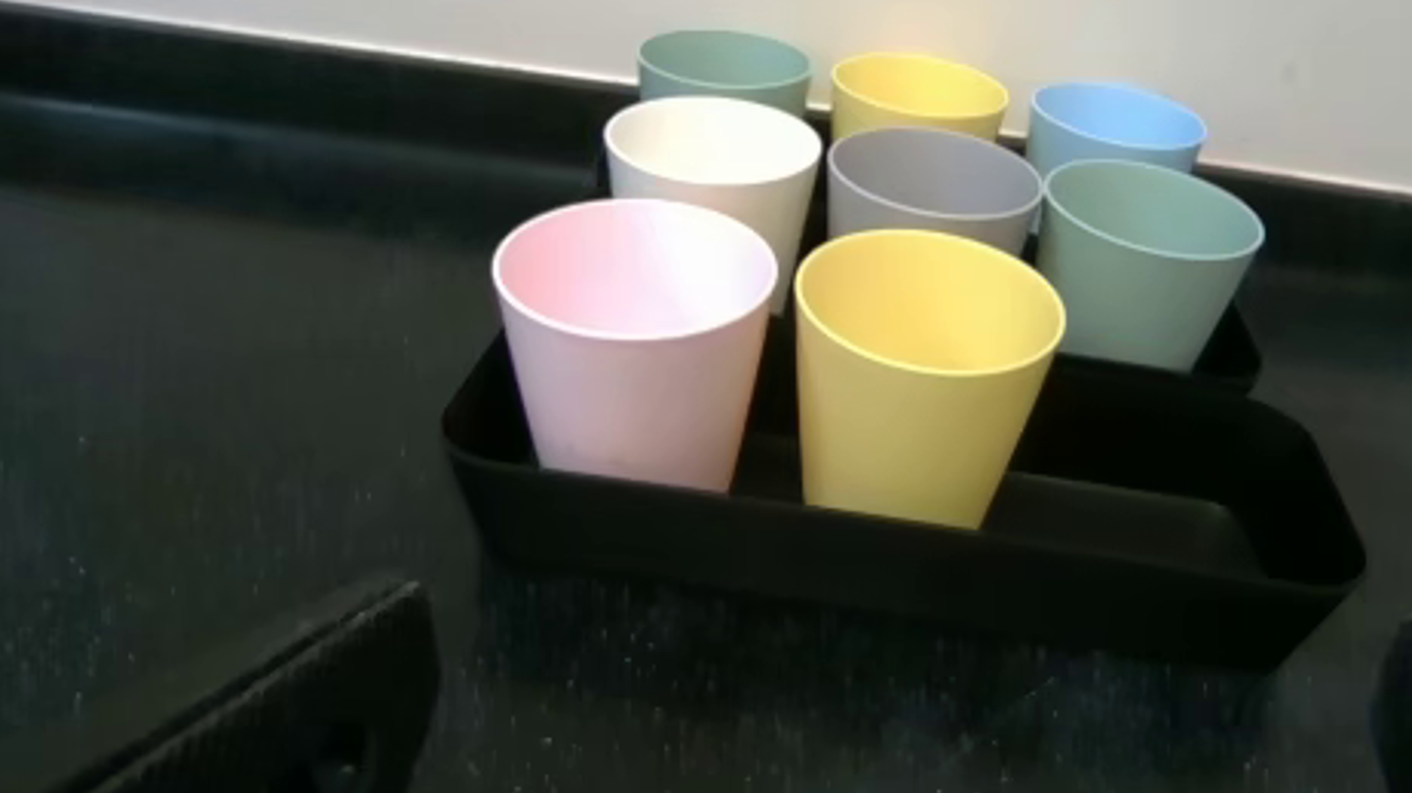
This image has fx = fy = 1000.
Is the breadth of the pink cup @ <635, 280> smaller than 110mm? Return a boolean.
true
